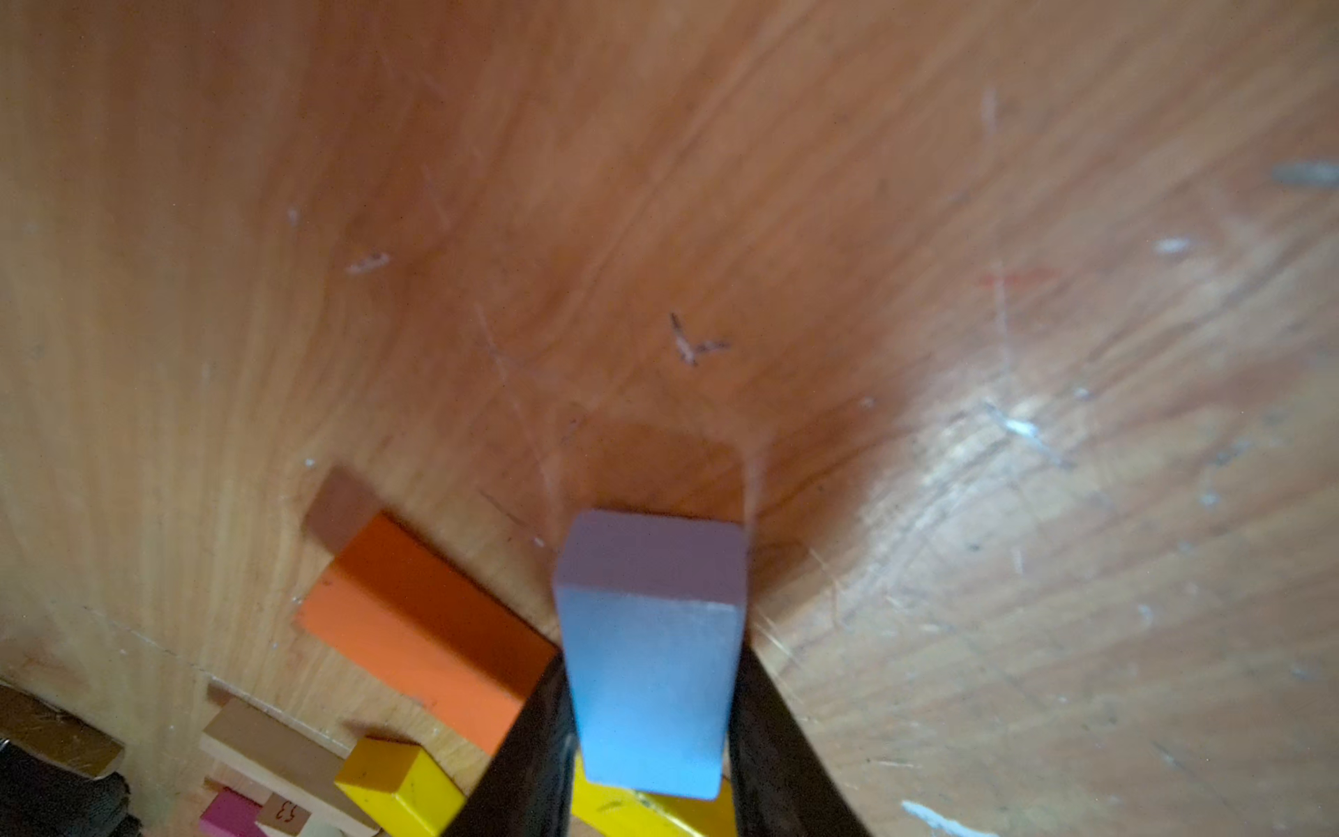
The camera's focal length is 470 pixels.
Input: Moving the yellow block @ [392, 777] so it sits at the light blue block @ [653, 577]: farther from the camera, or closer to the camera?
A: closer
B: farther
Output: A
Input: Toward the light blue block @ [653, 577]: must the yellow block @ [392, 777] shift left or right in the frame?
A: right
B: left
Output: A
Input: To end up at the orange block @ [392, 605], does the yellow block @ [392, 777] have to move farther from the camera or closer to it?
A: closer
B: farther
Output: A
